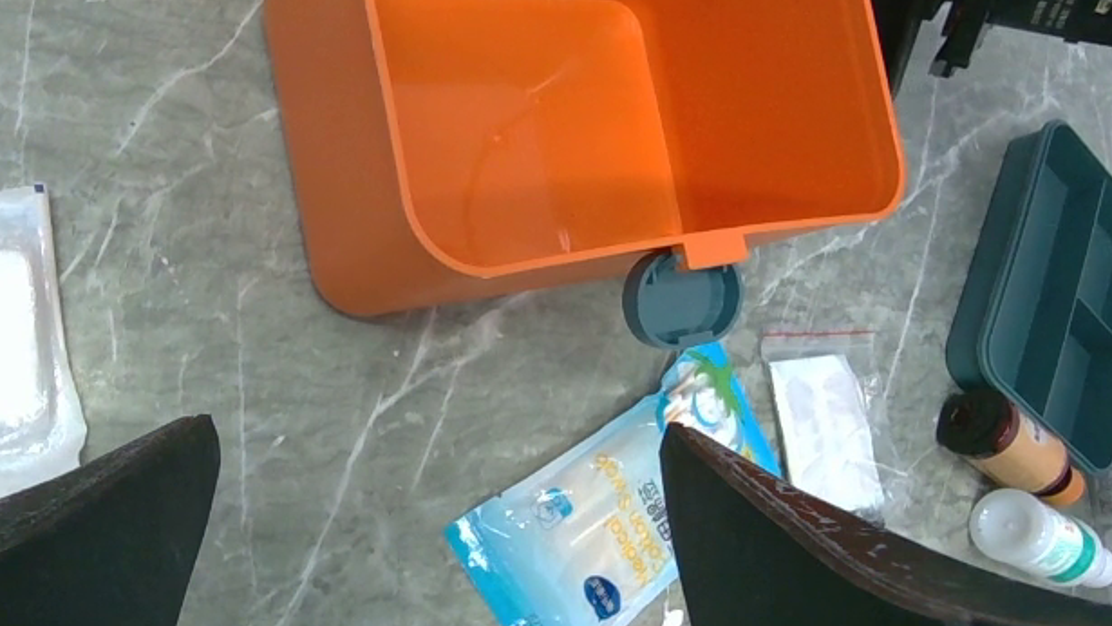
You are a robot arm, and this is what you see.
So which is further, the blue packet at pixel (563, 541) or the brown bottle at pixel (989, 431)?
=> The brown bottle.
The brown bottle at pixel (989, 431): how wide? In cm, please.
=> About 4.4cm.
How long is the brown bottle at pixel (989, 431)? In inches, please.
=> About 4.3in.
